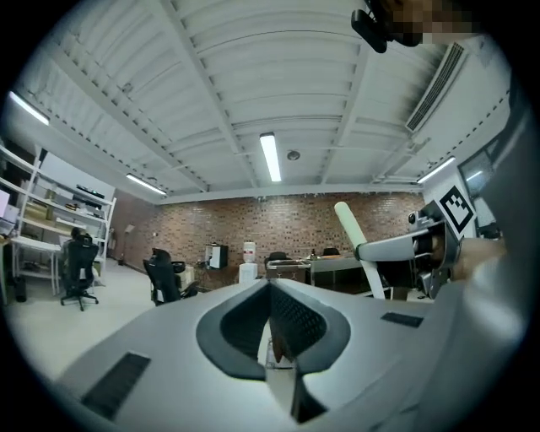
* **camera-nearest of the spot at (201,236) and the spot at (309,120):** The spot at (309,120)
